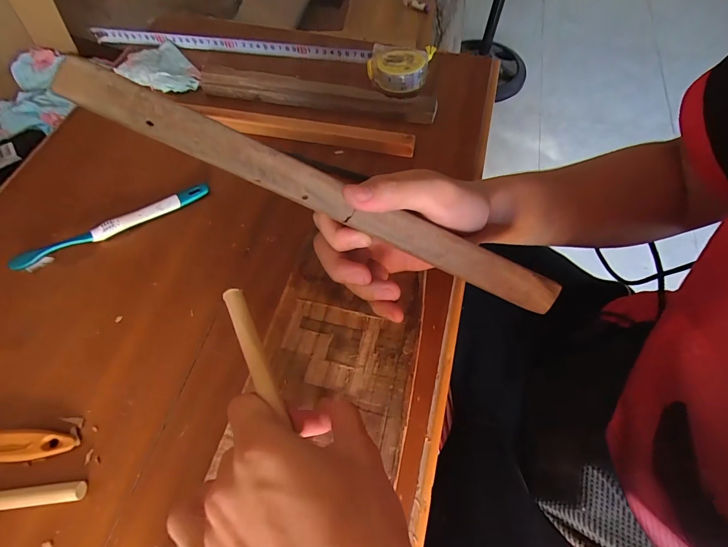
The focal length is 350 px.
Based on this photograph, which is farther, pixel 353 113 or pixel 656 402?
pixel 353 113

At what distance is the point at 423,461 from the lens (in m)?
0.260

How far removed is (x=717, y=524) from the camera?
0.178 metres

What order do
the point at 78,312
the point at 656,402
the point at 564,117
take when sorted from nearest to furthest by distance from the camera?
the point at 656,402
the point at 78,312
the point at 564,117

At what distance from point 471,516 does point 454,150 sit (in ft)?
1.256

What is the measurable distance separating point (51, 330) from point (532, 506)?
469 millimetres

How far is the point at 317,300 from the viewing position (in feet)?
0.904

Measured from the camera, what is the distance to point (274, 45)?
464 millimetres

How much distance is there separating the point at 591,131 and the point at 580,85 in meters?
0.253

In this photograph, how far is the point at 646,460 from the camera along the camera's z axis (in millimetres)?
222

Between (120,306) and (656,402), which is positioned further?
(120,306)

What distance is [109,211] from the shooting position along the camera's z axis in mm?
376

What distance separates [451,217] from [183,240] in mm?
267

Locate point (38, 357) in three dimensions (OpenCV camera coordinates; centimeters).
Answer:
(-27.9, 7.2, 29.7)

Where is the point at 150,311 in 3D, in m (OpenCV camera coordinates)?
(-0.194, 0.035, 0.315)

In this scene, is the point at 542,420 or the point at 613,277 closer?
the point at 542,420

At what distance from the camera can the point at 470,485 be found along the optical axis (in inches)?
13.79

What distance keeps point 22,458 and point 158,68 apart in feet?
1.434

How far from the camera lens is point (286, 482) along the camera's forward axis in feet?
0.465

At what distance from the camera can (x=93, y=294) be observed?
1.057 ft

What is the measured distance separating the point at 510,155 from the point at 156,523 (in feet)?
4.765

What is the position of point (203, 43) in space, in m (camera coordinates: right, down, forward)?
(-0.221, -0.316, 0.486)

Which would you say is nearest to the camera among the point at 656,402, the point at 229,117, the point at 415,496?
the point at 656,402
